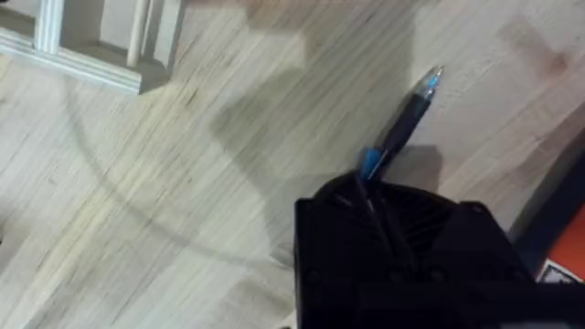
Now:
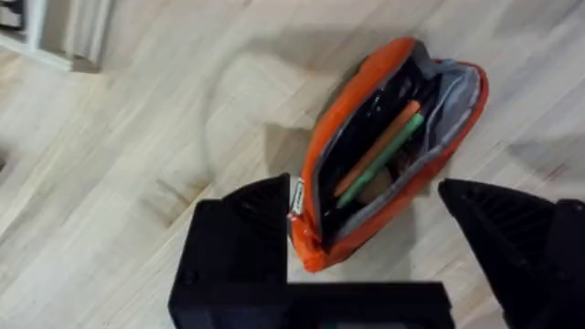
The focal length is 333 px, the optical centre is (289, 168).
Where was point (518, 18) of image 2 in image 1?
out of view
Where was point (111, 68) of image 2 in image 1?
[190, 72]
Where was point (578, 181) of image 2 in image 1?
out of view
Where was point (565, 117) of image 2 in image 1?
out of view
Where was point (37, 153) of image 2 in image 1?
[57, 221]
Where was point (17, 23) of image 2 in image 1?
out of view
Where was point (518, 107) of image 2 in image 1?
out of view
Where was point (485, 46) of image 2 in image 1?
out of view
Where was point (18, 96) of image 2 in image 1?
[9, 126]
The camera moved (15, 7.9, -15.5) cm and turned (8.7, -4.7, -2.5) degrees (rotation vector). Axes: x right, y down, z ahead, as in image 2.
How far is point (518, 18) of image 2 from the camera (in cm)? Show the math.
In image 1: out of view, so can't triangulate
Depth by eye ≈ 31.5 cm
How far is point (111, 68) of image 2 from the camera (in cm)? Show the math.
In image 1: (190, 72)
Lens distortion: small
With the camera's turn undone = (190, 72) rotated by (-8.7, 4.7, 2.5) degrees = (225, 123)
Shift in x = 225 - 111 = 114 px
Pixels from centre = 225 - 289 = -64 px
Depth = (focal length · move right - pixels from centre · move ahead) / shift = (333 · 15 - (-64) · (-15.5)) / 114 = (4995 - 992) / 114 = 4003 / 114 = 35.1 cm
